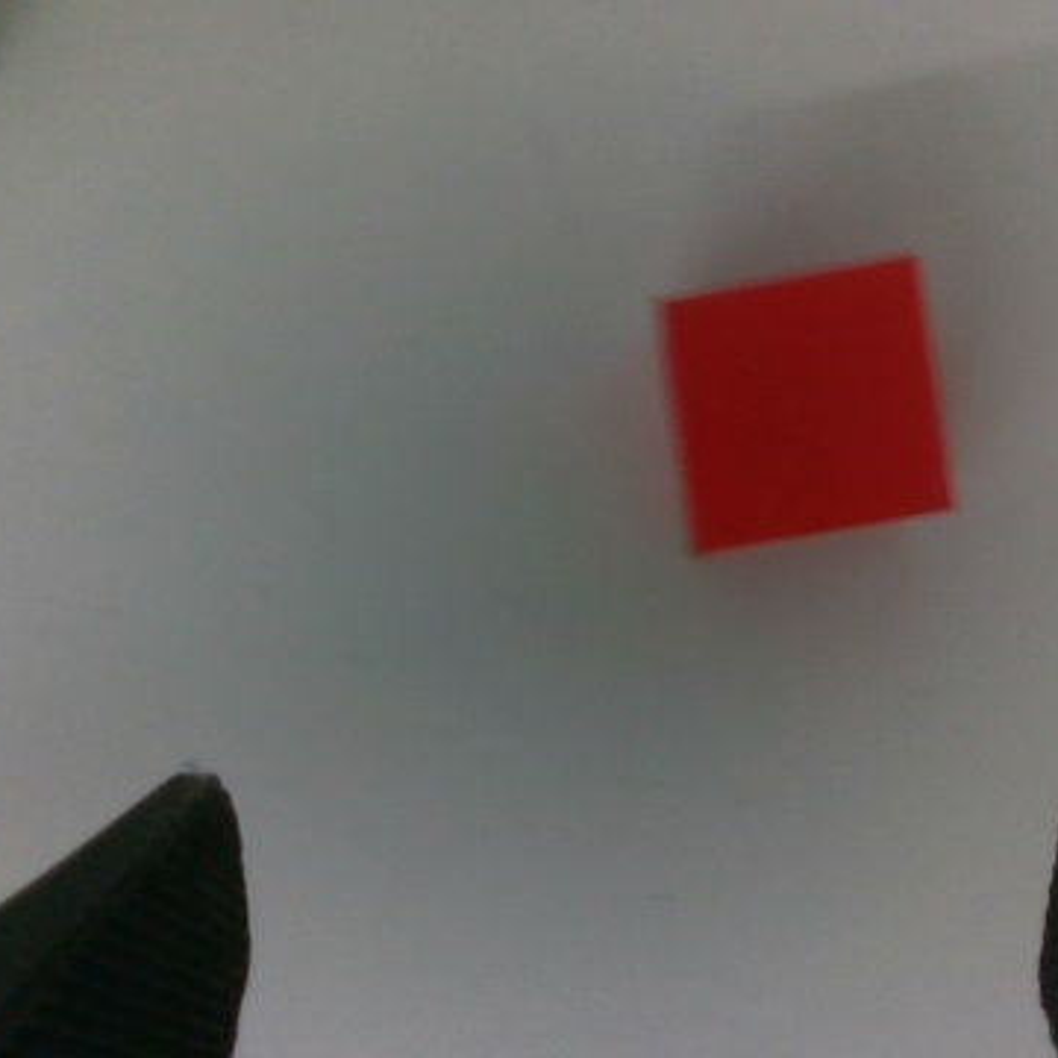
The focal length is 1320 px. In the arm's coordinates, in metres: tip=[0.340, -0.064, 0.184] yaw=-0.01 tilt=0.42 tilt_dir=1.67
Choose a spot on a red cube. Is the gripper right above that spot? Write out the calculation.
Red cube: pixel (806, 404)
Spot straight below the gripper: (637, 735)
Gap right in the image ≈ 0.031 m
Gap up in the image ≈ 0.064 m
Image right, in the arm's axes = (cos(yaw), sin(yaw)) = (cos(-0.01), sin(-0.01)) = (1.000, -0.010)
Image up, in the arm's axes = (-sin(yaw), cos(yaw)) = (0.010, 1.000)
Move = gap right × image right + gap up × image up = 0.031 × (1.000, -0.010) + 0.064 × (0.010, 1.000) = (0.032, 0.064) m
Target = tip + move = (0.340, -0.064) + (0.032, 0.064) = (0.372, 0.000) m
Length of the move = √(0.032² + 0.064²) = 0.072 m
Lined up (within 0.02 m)? 0.072 ≥ 0.02, so no
